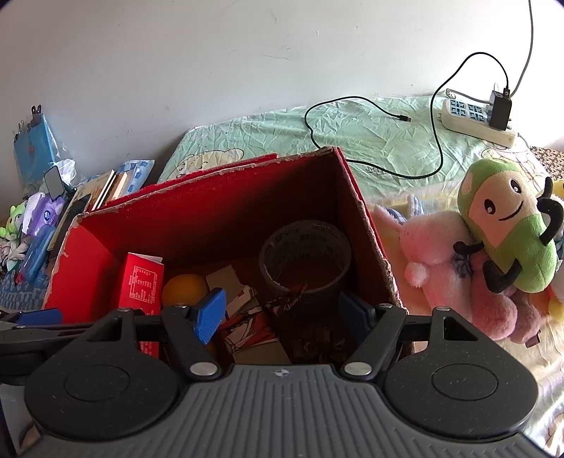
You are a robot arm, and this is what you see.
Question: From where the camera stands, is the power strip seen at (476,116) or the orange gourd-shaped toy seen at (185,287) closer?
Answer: The orange gourd-shaped toy

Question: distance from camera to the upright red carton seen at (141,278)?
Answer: 9.2 inches

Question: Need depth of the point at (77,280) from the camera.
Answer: 8.3 inches

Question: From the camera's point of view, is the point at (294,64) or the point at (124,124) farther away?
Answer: The point at (124,124)

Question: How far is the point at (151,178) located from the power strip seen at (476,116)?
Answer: 31.4 inches

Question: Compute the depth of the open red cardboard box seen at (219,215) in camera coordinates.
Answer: 9.9 inches

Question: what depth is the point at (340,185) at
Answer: 8.3 inches

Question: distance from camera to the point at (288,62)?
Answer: 18.4 inches

